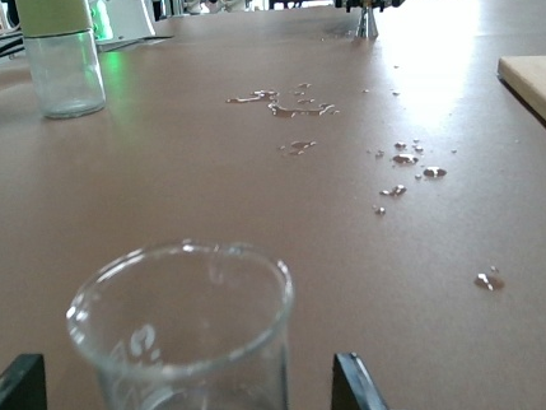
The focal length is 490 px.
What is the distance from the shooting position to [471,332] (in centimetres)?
18.4

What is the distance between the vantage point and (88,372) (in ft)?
0.56

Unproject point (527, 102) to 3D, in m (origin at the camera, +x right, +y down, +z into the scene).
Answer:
(0.215, -0.087, 0.434)

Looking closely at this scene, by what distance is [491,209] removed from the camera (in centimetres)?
26.8

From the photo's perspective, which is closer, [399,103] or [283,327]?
[283,327]

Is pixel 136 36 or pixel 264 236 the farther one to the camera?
pixel 136 36

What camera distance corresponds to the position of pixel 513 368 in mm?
168

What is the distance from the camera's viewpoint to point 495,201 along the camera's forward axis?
276 millimetres

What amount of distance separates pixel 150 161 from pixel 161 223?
0.348ft

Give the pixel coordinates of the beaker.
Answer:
(186, 371)

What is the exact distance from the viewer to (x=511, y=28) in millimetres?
832

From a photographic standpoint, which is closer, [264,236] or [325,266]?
[325,266]

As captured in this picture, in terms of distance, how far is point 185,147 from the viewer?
388 mm

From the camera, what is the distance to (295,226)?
0.26 meters

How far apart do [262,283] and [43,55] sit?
387 millimetres

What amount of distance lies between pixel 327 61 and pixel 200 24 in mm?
720

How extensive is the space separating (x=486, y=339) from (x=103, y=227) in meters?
0.20

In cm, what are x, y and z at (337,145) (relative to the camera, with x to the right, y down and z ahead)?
(4.7, -4.4, 37.1)
